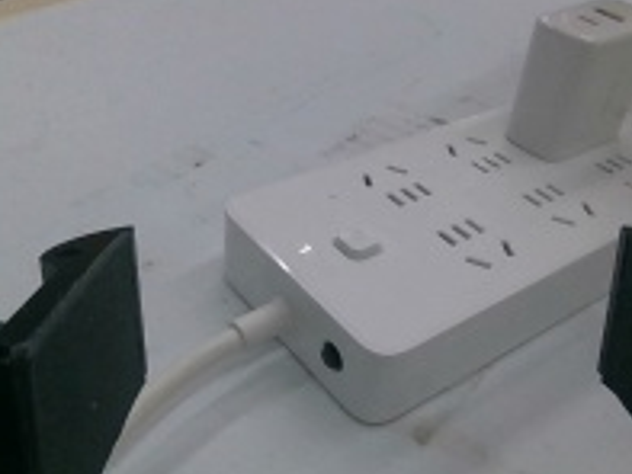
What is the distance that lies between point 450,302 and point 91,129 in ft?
0.668

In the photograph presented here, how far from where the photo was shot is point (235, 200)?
0.234 meters

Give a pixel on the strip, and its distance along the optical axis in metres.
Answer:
[482, 245], 0.224 metres

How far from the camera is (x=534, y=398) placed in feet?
0.697

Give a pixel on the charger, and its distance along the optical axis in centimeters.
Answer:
(579, 75), 25.0 centimeters

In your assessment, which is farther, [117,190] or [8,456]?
[117,190]

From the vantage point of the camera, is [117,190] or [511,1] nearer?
[117,190]

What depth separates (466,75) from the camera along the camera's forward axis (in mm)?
401

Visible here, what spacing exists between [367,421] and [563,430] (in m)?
0.059

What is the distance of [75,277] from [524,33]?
1.409 ft

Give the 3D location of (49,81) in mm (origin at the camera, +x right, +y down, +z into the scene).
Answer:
(-139, -81, 364)

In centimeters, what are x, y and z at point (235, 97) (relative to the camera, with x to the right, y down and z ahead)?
(-4.2, -7.2, 36.2)

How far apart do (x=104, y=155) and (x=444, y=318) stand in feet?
0.598

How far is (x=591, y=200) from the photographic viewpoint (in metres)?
0.251

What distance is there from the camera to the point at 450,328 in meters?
0.194

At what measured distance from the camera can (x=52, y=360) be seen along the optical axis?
0.076 meters

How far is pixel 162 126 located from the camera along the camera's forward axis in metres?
0.333

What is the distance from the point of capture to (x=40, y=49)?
0.397 metres

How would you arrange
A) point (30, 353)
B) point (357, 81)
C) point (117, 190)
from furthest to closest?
point (357, 81)
point (117, 190)
point (30, 353)
